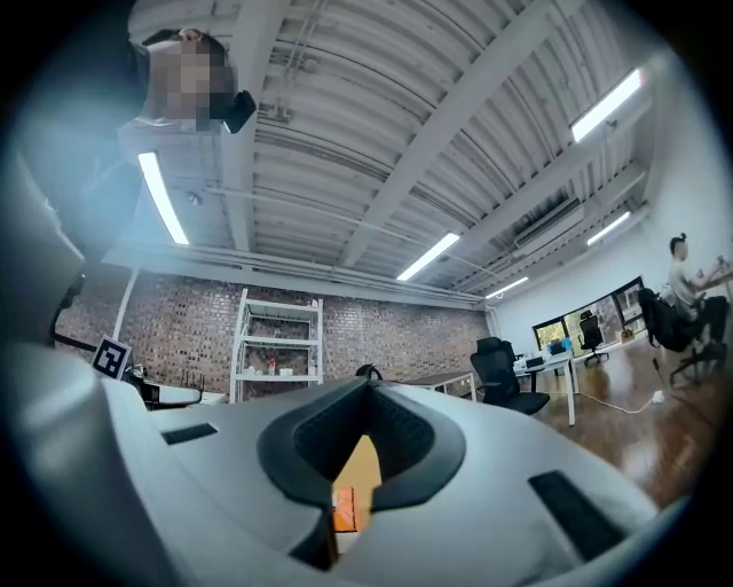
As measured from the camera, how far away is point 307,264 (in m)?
2.49

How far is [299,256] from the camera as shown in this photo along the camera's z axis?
294.2 centimetres

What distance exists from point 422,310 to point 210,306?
161.92 inches

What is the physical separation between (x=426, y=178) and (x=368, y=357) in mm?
2777

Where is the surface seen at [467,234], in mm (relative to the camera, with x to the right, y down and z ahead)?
(1701, -916, 2565)

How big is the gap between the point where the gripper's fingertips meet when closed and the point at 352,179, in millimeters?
2085

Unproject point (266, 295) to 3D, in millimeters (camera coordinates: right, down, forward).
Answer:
(-1600, 90, 2587)

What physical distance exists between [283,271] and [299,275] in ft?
1.27

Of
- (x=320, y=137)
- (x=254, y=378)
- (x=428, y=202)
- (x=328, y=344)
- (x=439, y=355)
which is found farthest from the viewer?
(x=439, y=355)

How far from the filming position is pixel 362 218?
7.348 ft

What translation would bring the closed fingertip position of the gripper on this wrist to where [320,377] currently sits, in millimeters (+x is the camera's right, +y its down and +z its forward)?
(-507, 950, 1714)

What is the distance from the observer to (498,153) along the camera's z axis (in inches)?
53.53

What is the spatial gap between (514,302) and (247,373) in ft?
20.39

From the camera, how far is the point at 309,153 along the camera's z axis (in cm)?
140.9

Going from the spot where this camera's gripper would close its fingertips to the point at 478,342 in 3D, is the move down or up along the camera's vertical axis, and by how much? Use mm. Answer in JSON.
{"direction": "down", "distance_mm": 532}

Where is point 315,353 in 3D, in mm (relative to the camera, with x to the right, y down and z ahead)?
(-745, 959, 2461)

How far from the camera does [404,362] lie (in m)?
3.13

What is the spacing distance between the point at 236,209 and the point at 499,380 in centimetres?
333.5

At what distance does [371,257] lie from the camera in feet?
10.34

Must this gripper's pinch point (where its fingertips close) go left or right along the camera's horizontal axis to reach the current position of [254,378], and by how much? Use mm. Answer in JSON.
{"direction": "left", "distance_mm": 1125}

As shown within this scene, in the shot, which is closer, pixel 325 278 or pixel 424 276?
pixel 325 278

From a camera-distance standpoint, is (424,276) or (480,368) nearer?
(480,368)

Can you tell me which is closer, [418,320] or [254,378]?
[254,378]

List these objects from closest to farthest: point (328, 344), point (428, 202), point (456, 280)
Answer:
point (428, 202)
point (328, 344)
point (456, 280)

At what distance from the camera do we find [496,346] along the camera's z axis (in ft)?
5.31

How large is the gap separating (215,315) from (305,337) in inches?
55.35

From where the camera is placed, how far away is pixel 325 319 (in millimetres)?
2840
